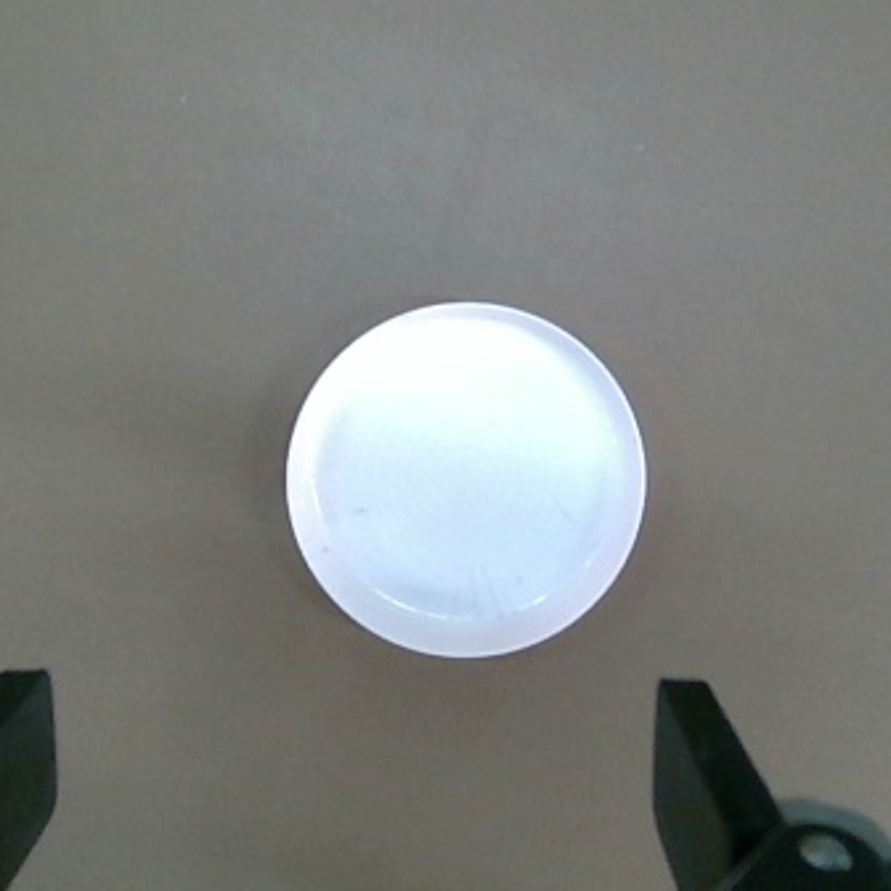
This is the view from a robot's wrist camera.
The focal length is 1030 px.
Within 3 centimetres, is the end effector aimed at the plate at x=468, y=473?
no
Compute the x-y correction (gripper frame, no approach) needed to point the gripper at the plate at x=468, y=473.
3.4 centimetres to the right, 5.9 centimetres down
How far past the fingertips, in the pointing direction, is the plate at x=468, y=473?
approximately 37.2 centimetres
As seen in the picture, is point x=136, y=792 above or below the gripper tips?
below
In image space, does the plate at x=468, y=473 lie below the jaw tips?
no
